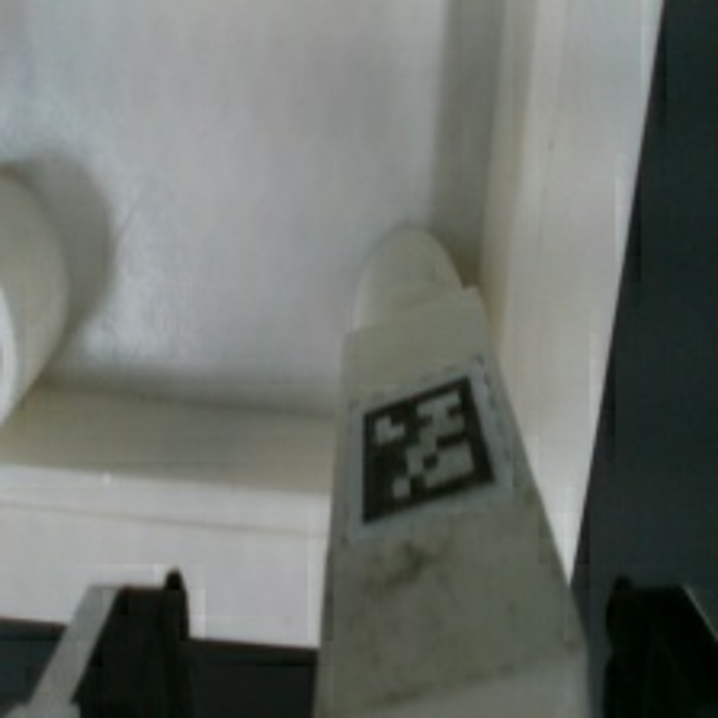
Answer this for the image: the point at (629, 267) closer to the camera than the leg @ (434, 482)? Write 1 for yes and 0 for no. 0
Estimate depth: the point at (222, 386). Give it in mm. 155 mm
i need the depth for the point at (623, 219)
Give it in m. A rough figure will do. 0.12 m
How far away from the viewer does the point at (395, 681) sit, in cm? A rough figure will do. 6 cm
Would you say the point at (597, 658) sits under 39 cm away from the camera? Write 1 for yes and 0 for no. 1
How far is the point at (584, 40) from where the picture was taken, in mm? 110 mm
